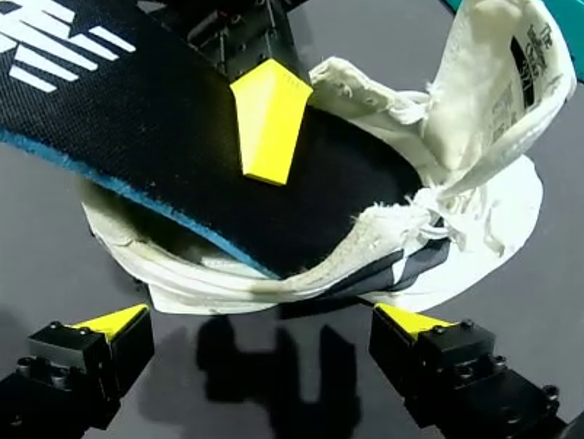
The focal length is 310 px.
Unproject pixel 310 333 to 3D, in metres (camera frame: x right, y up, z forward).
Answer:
(0.013, -0.071, 0.184)

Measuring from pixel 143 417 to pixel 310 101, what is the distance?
0.696 feet

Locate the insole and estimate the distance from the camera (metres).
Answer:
(139,111), 0.073 metres

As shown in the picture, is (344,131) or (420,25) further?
(420,25)

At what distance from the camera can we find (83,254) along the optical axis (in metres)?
0.194

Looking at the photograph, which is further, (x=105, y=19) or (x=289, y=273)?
(x=289, y=273)

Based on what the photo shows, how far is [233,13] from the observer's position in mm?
117

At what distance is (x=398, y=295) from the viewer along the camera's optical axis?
171 millimetres

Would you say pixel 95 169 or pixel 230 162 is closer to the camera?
pixel 95 169

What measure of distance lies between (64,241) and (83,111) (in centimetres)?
19.4

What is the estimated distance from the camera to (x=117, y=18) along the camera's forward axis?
0.215ft

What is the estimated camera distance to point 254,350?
0.179 m

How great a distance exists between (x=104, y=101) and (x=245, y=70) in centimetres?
5.5

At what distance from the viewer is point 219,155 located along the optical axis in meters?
0.094

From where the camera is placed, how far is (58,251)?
0.194 m

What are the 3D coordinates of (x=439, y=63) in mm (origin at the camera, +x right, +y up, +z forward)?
(168, 168, 283)

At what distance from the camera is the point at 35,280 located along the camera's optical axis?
0.183 meters
